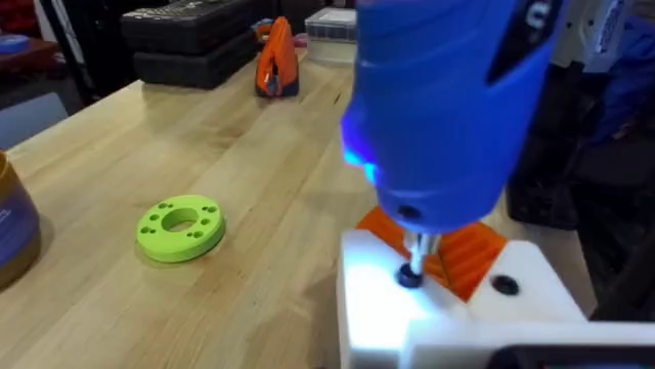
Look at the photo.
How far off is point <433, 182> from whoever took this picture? I'd estimate 113 millimetres.
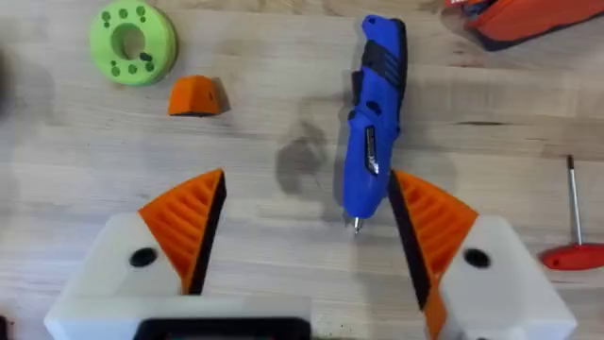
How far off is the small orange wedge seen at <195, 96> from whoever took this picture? I'd estimate 316 millimetres.
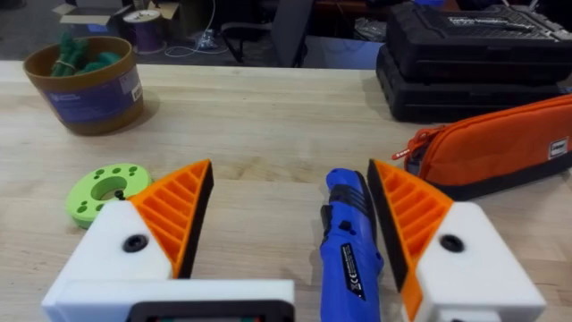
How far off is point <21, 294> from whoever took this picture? I'd estimate 293 millimetres.
